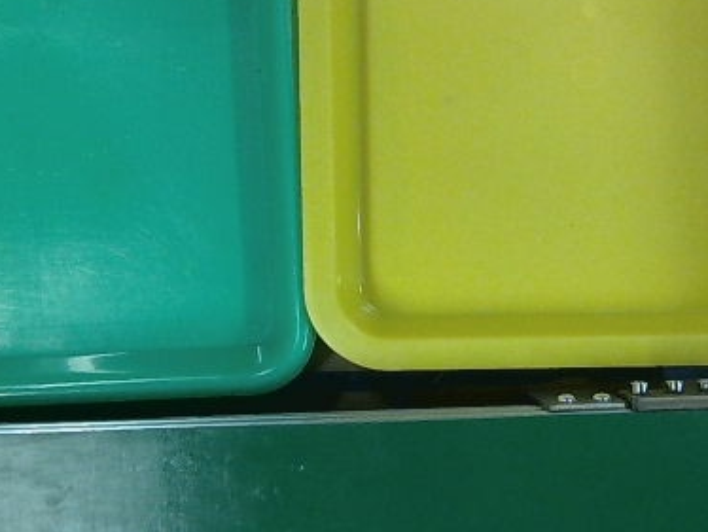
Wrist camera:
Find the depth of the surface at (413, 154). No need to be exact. Roughly 42 centimeters.
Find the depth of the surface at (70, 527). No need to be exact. Roughly 36 centimeters.
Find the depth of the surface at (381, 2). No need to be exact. Roughly 42 centimeters.
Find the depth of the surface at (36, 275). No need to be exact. Roughly 43 centimeters.
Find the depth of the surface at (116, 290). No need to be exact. Roughly 42 centimeters.
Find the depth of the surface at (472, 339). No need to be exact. Roughly 39 centimeters.
